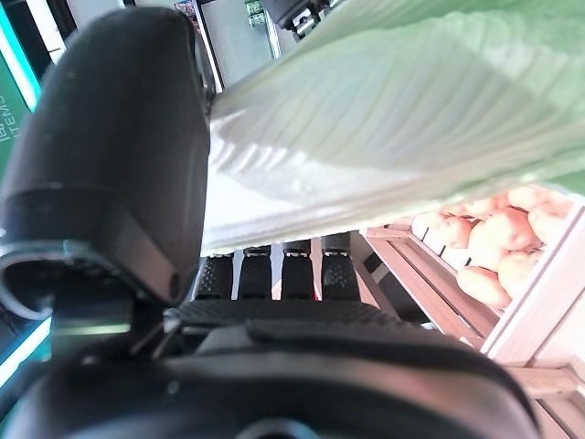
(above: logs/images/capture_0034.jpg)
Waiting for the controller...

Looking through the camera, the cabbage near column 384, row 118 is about 89 millimetres away.
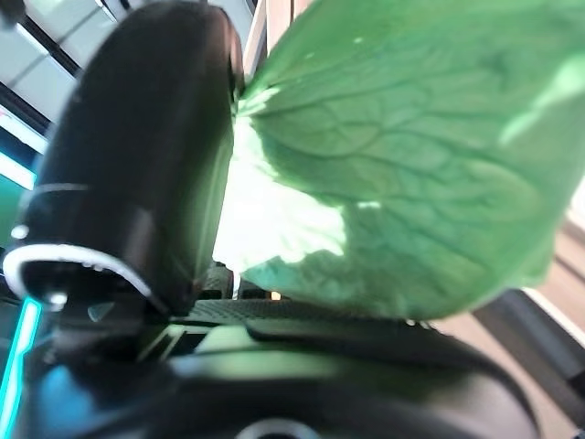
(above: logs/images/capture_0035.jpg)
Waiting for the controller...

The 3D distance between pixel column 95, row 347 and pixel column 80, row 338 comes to 3 millimetres.
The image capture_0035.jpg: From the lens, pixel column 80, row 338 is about 46 millimetres away.
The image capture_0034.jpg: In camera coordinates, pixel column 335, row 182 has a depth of 94 millimetres.
